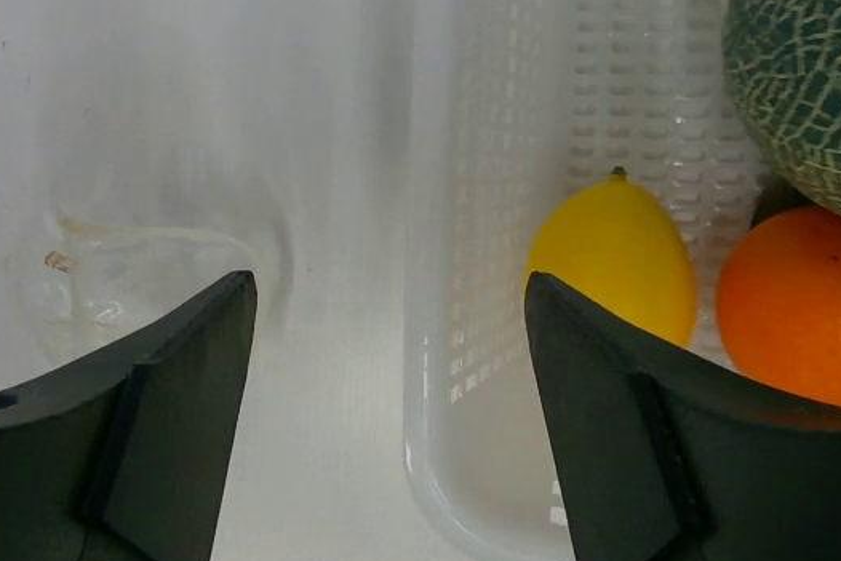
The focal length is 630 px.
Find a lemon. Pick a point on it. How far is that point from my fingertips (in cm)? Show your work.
Where the fingertips would meet: pixel (387, 288), depth ≈ 14.9 cm
Lemon: pixel (609, 240), depth ≈ 23.8 cm
Ahead = object depth - fingertip depth = 23.8 - 14.9 = 8.9 cm
Right of the fingertips ≈ 8.4 cm
Down from the fingertips ≈ -0.6 cm
Straight-line distance = √(ahead² + right² + down²) = √(8.9² + 8.4² + (-0.6)²) = 12.3 cm
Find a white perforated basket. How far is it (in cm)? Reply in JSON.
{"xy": [568, 48], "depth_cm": 28.9}
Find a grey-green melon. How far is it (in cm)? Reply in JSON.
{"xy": [813, 11], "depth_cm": 16.0}
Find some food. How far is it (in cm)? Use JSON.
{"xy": [809, 286], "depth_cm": 20.8}
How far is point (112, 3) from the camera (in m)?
0.363
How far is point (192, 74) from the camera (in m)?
0.351
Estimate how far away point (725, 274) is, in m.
0.239
